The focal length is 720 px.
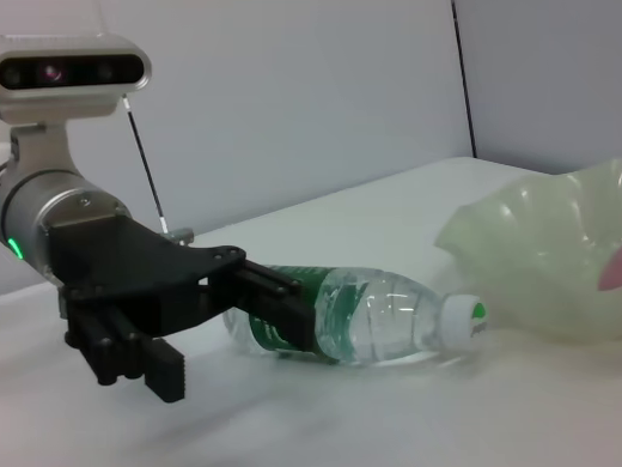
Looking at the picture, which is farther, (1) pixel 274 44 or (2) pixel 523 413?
(1) pixel 274 44

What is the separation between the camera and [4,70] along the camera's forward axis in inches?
14.46

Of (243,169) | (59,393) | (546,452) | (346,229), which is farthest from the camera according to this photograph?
(243,169)

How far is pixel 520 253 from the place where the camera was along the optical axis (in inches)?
21.16

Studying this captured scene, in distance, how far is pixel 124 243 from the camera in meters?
0.370

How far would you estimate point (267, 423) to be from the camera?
0.426m

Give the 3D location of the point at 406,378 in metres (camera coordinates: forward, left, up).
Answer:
(0.439, -0.058, -0.089)

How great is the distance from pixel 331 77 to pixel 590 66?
299 mm

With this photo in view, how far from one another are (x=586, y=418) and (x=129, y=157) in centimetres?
60.3

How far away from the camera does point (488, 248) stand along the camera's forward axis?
52.2cm

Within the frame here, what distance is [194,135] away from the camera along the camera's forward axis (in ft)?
2.755

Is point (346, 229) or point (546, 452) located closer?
point (546, 452)

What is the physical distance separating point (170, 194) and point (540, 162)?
0.424 meters

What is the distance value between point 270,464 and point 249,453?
0.019 meters

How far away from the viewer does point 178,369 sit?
288 mm

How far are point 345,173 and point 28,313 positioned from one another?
402 mm

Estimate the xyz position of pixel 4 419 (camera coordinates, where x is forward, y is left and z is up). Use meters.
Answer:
(0.508, 0.213, -0.129)

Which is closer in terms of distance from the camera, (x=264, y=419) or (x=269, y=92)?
(x=264, y=419)

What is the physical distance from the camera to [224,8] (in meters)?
0.813

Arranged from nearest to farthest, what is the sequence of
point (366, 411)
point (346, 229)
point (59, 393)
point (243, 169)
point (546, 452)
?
point (546, 452) < point (366, 411) < point (59, 393) < point (346, 229) < point (243, 169)

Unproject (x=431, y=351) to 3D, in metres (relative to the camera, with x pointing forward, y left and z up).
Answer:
(0.460, -0.077, -0.075)

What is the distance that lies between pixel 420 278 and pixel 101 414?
10.37 inches

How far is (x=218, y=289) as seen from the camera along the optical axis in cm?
35.7
